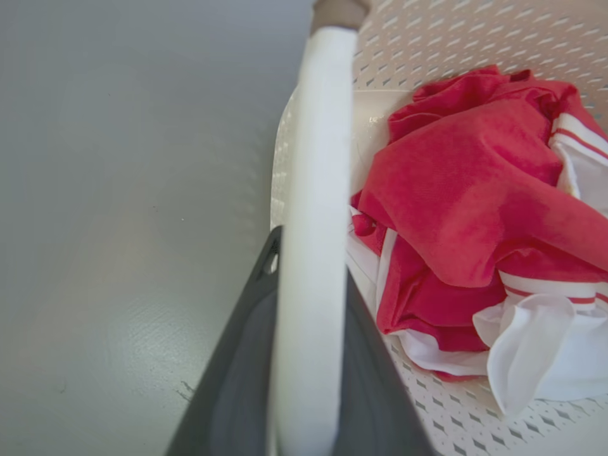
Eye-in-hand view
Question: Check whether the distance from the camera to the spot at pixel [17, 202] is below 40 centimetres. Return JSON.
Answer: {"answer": true}

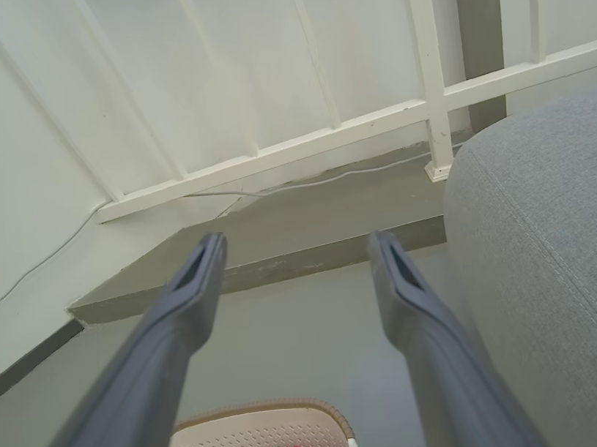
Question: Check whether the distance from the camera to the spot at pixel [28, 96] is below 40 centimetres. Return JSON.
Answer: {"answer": false}

